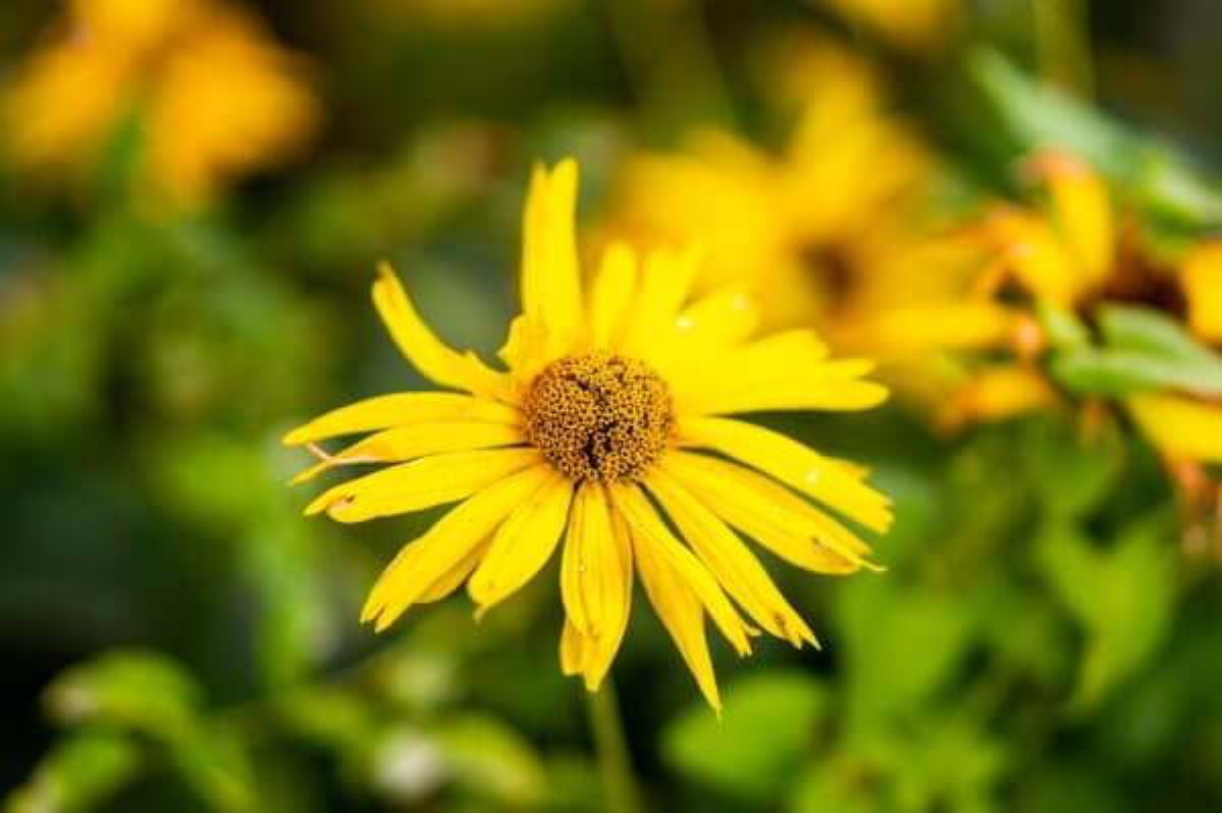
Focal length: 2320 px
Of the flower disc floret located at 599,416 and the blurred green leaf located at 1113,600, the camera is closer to the flower disc floret.
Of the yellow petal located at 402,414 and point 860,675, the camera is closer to the yellow petal located at 402,414.
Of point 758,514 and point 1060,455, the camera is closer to point 758,514.
